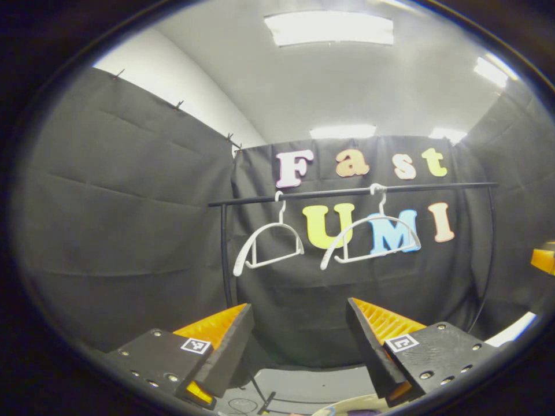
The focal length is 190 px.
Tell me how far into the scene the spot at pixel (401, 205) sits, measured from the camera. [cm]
Its depth is about 92.5 centimeters.
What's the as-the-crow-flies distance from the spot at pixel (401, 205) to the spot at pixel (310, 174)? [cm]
Just about 66.0 centimeters.
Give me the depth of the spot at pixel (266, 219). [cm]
That's 123.9 centimeters.
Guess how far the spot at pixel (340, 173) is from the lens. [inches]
It's 46.3 inches away.
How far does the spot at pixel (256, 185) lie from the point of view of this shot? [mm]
Looks like 1399 millimeters.
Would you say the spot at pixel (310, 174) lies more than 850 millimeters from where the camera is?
yes
